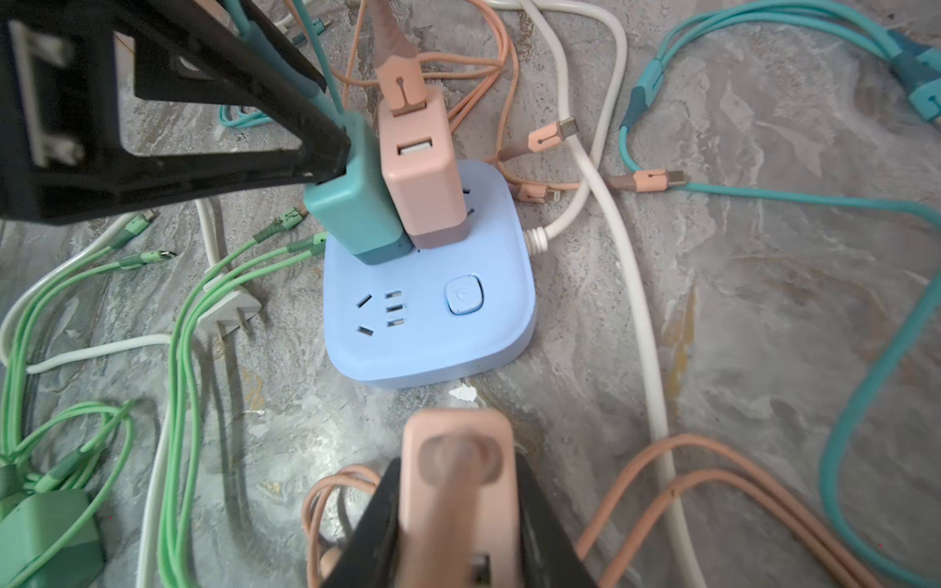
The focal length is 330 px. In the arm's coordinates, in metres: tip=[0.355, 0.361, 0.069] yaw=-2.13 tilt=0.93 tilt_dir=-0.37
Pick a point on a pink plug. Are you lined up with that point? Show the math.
Pink plug: at (461, 437)
Where the gripper would land, going straight down: (443, 474)
Gap right in the image ≈ 0.010 m
Gap up in the image ≈ 0.008 m
Image right, in the arm's axes = (cos(yaw), sin(yaw)) = (cos(-2.13), sin(-2.13)) = (-0.531, -0.848)
Image up, in the arm's axes = (-sin(yaw), cos(yaw)) = (0.848, -0.531)
Move = gap right × image right + gap up × image up = 0.010 × (-0.531, -0.848) + 0.008 × (0.848, -0.531) = (0.001, -0.013) m
New position = tip + move = (0.355, 0.361) + (0.001, -0.013) = (0.356, 0.348) m
Length of the move = √(0.001² + (-0.013)²) = 0.013 m
Lined up (within 0.02 m)? 0.013 < 0.02, so yes
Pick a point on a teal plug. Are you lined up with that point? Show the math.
Teal plug: at (356, 204)
Where the gripper would land, going straight down: (443, 474)
Gap right in the image ≈ -0.027 m
Gap up in the image ≈ 0.080 m
Image right, in the arm's axes = (cos(yaw), sin(yaw)) = (cos(-2.13), sin(-2.13)) = (-0.531, -0.848)
Image up, in the arm's axes = (-sin(yaw), cos(yaw)) = (0.848, -0.531)
Move = gap right × image right + gap up × image up = -0.027 × (-0.531, -0.848) + 0.080 × (0.848, -0.531) = (0.082, -0.020) m
New position = tip + move = (0.355, 0.361) + (0.082, -0.020) = (0.437, 0.341) m
Length of the move = √(0.082² + (-0.020)²) = 0.084 m
Lined up (within 0.02 m)? 0.084 ≥ 0.02, so no
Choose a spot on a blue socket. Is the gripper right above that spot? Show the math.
Blue socket: at (432, 327)
Where the gripper would land, going straight down: (443, 474)
Gap right in the image ≈ -0.009 m
Gap up in the image ≈ 0.049 m
Image right, in the arm's axes = (cos(yaw), sin(yaw)) = (cos(-2.13), sin(-2.13)) = (-0.531, -0.848)
Image up, in the arm's axes = (-sin(yaw), cos(yaw)) = (0.848, -0.531)
Move = gap right × image right + gap up × image up = -0.009 × (-0.531, -0.848) + 0.049 × (0.848, -0.531) = (0.046, -0.018) m
New position = tip + move = (0.355, 0.361) + (0.046, -0.018) = (0.401, 0.343) m
Length of the move = √(0.046² + (-0.018)²) = 0.049 m
Lined up (within 0.02 m)? 0.049 ≥ 0.02, so no
